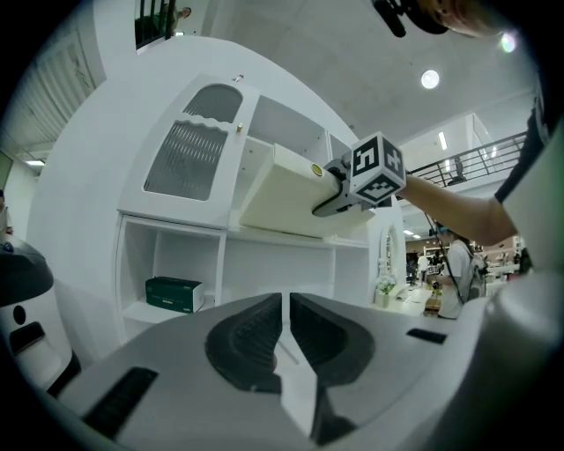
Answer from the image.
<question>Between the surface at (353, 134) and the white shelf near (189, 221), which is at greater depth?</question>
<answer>Looks like the surface at (353, 134).</answer>
